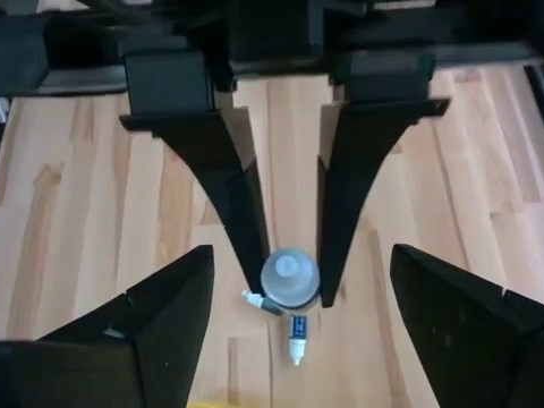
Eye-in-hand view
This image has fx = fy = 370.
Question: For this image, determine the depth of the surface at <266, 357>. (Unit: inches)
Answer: 15 inches

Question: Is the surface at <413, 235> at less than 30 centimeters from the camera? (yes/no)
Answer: no

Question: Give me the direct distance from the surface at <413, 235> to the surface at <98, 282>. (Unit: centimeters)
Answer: 37 centimeters

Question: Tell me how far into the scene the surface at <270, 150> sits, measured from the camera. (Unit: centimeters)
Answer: 48 centimeters

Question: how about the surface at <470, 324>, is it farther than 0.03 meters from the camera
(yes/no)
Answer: yes

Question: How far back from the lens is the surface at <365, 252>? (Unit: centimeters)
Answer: 42 centimeters

